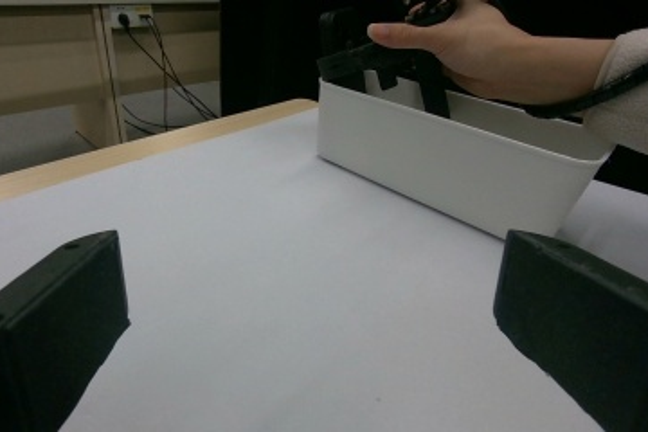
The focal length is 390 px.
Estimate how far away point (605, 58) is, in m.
0.306
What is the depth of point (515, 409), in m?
0.229
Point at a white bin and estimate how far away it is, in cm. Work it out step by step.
Pixel: (497, 166)
Edges: (319, 123), (582, 192)
Span in pixels = √((582 - 319)² + (192 - 123)²) = 272 px
True span ≈ 25.7 cm
Distance = focal length · true span / span in pixels = 390 · 25.7 / 272 = 36.8 cm
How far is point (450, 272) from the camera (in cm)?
32.7
